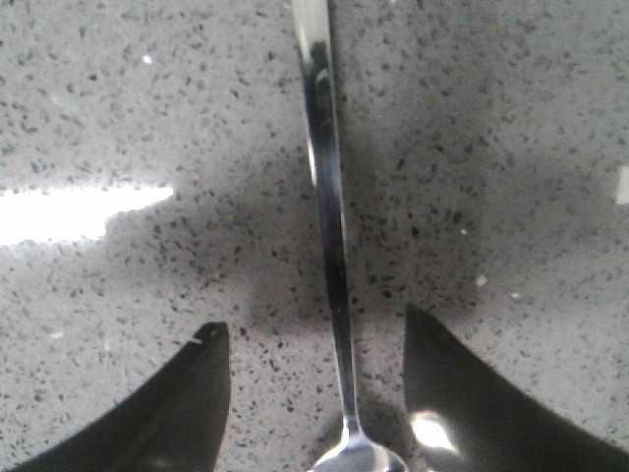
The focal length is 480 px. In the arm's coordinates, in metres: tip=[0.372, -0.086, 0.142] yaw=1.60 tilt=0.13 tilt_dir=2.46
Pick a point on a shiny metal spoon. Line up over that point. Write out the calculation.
Shiny metal spoon: pixel (357, 454)
Where the gripper would land: (314, 305)
Gap right in the image: about 0.012 m
Gap up in the image: about -0.052 m
Image right, in the arm's axes = (cos(yaw), sin(yaw)) = (cos(1.60), sin(1.60)) = (-0.029, 1.000)
Image up, in the arm's axes = (-sin(yaw), cos(yaw)) = (-1.000, -0.029)
Move = gap right * image right + gap up * image up = 0.012 * (-0.029, 1.000) + (-0.052) * (-1.000, -0.029) = (0.052, 0.014) m
Goal = tip + move = (0.372, -0.086) + (0.052, 0.014) = (0.424, -0.072) m
Distance to move = sqrt(0.052^2 + 0.014^2) = 0.054 m
Lined up before moving (within 0.02 m)? 0.054 >= 0.02, so no
